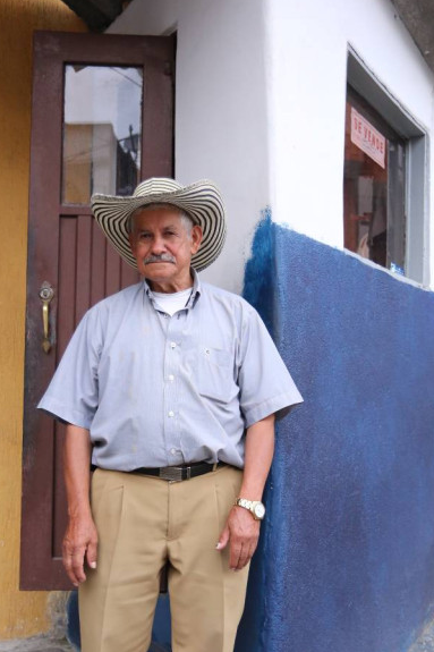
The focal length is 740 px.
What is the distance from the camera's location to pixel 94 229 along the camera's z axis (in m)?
2.96

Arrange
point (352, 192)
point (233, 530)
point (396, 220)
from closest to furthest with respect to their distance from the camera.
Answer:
1. point (233, 530)
2. point (352, 192)
3. point (396, 220)

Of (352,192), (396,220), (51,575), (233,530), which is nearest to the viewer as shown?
(233,530)

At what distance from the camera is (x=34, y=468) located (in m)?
2.89

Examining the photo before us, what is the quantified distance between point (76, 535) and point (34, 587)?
993 millimetres

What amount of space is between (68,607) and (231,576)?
5.11 ft

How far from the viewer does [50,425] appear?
2898 mm

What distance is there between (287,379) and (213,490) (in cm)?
39

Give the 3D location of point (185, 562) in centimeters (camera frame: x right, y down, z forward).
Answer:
(-9, 67, 204)

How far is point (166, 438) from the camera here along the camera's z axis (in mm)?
2035

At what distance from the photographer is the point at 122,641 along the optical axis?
201 centimetres

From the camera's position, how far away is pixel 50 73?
296 centimetres

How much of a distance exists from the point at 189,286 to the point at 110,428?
50cm

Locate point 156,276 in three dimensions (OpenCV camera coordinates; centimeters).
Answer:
(-17, -14, 215)

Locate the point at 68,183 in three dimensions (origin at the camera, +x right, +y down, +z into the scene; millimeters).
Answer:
(-595, -568, 3026)

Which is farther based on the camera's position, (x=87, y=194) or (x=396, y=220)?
(x=396, y=220)

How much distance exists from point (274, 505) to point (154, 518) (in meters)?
0.46

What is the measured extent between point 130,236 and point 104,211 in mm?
109

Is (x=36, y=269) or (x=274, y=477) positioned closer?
(x=274, y=477)

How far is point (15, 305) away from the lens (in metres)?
3.44

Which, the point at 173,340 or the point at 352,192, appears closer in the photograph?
the point at 173,340

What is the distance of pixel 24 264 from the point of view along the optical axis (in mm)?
3474

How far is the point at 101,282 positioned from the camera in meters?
2.98
